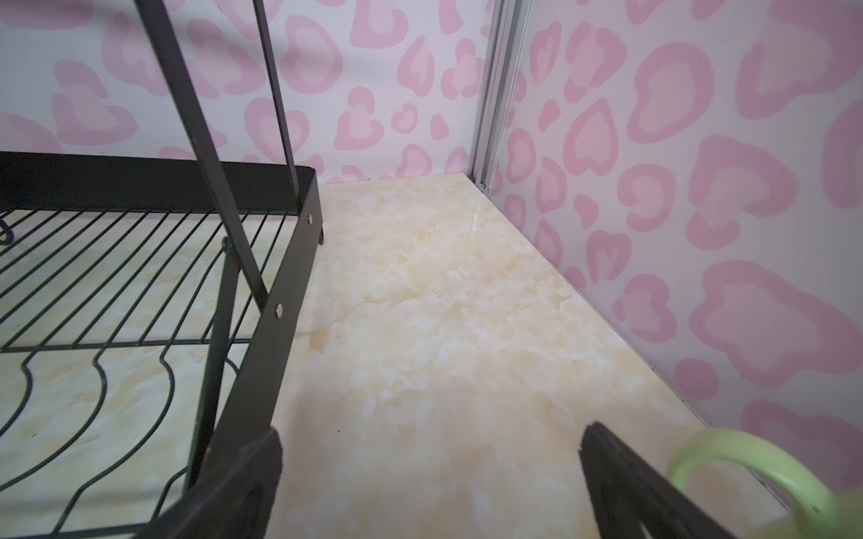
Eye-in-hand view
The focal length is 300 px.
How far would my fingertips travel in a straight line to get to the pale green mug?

4.4in

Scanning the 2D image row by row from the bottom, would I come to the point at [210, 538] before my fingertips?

yes

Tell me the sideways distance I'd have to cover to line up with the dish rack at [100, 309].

9.4in left

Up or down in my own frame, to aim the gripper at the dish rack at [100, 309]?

down

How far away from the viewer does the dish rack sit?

8.6in

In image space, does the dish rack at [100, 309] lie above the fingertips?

yes

